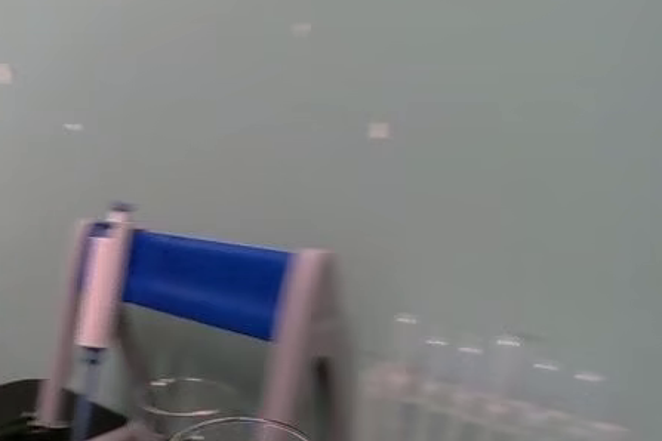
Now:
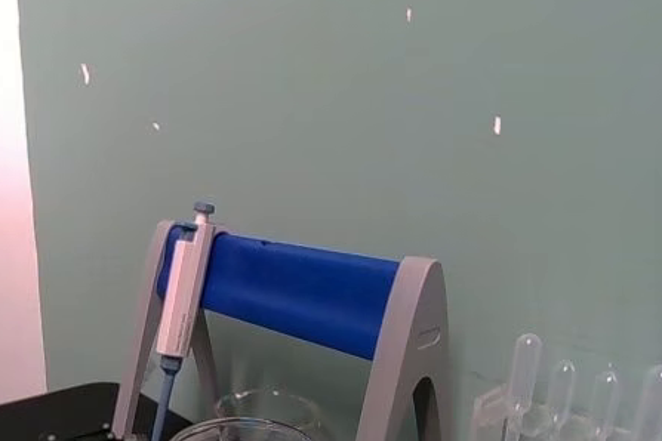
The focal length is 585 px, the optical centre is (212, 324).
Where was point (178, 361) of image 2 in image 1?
[98, 352]
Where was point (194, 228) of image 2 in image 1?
[114, 226]
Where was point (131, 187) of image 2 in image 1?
[51, 185]
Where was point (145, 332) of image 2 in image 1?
[67, 325]
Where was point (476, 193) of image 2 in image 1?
[364, 191]
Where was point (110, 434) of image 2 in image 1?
[35, 421]
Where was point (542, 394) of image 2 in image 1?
[420, 366]
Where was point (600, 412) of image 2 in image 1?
[466, 379]
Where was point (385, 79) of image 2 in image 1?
[284, 86]
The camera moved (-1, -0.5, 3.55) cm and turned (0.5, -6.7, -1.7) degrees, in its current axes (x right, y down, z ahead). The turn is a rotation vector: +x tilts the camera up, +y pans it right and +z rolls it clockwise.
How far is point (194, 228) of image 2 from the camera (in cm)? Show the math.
Same point in image 1: (114, 226)
Lens distortion: small
Without the rotation = (114, 226) rotated by (-0.5, 6.7, 1.7) degrees = (186, 231)
Disparity in x = 186 − 194 = -8 px, too small to triangulate
Depth by eye ≈ 50.6 cm
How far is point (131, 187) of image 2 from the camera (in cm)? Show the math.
Same point in image 1: (51, 185)
Lens distortion: small
Without the rotation = (51, 185) rotated by (-0.5, 6.7, 1.7) degrees = (127, 190)
Disparity in x = 127 − 131 = -4 px, too small to triangulate
Depth by eye ≈ 78.6 cm
